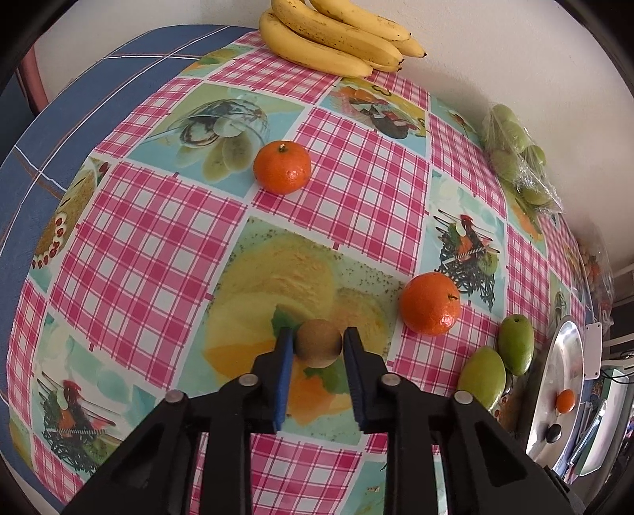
How far back from the lens is pixel (266, 97)?
18.1 cm.

I want to know how far pixel (220, 412) is from the camera.
6.1 cm.

Which sits closer to the camera, pixel (388, 412) or pixel (337, 390), in this frame?
Pixel (388, 412).

which of pixel (503, 145) and pixel (424, 426) does the camera see from farther away
Pixel (503, 145).

What's the distance to pixel (346, 397) from the camera position?
13.1 cm.

What's the straight distance from pixel (346, 397) over to pixel (503, 145)?
33.4 cm.

Give an estimate of the distance between pixel (388, 412) and pixel (424, 426).
1.5 cm.

